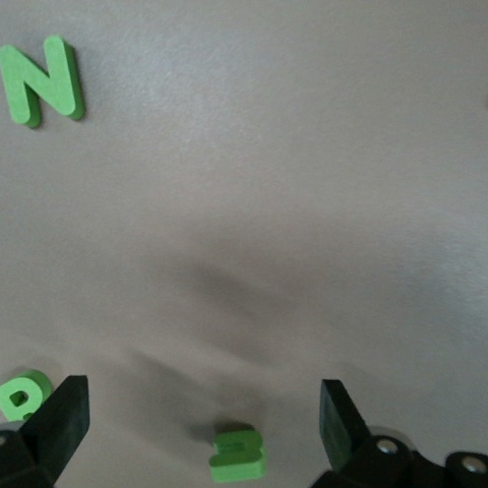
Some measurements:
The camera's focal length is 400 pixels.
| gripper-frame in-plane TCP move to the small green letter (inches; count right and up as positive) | (0.5, -1.2) |
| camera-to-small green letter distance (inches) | 6.9 |
